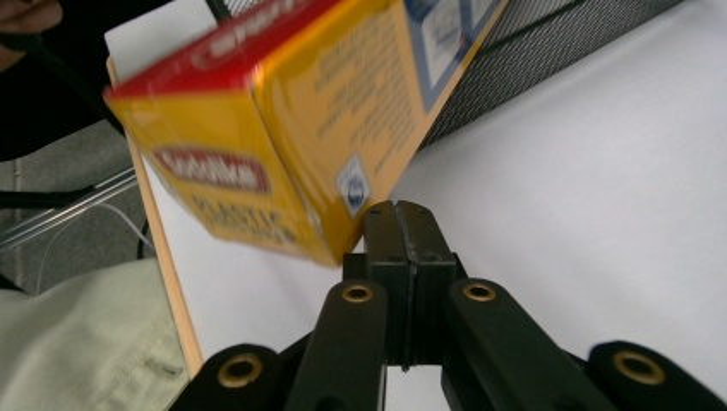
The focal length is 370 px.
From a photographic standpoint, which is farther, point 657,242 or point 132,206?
point 132,206

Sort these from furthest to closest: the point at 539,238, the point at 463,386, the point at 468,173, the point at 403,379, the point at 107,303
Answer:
the point at 107,303, the point at 468,173, the point at 539,238, the point at 403,379, the point at 463,386

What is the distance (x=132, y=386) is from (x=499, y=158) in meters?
0.251

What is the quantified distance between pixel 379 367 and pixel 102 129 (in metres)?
1.709

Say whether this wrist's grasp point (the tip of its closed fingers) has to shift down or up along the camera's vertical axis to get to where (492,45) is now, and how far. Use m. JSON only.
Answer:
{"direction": "up", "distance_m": 0.084}

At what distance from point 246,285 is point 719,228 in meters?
0.234

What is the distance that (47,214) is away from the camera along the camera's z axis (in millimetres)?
1198

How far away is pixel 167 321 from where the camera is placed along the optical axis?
0.839 feet

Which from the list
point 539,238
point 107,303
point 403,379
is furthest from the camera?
point 107,303

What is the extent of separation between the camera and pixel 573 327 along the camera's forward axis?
163 millimetres

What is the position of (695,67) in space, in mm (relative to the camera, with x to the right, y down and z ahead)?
(204, -85, 228)

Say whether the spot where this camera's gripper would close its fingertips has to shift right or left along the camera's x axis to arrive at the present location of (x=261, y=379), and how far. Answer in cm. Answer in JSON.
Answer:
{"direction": "left", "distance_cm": 2.4}

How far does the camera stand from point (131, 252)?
1.078m

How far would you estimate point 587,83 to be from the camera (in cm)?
23.5

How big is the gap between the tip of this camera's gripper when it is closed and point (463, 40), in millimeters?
94

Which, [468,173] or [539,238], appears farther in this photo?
[468,173]

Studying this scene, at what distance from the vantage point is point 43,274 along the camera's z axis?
3.548ft

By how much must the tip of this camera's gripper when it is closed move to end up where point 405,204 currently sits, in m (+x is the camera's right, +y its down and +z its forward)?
(0.004, -0.007, -0.001)

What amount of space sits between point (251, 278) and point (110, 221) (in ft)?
3.914

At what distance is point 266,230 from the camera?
119 millimetres

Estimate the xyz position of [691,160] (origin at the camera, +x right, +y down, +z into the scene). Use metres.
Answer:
(0.174, -0.024, 0.196)

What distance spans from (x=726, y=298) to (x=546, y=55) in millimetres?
145

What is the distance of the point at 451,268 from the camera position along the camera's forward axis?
77 millimetres

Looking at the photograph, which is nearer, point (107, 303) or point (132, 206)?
point (107, 303)

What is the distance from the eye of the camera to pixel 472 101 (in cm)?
20.9

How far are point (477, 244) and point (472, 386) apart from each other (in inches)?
5.21

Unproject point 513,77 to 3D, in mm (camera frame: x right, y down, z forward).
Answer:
(85, -72, 210)
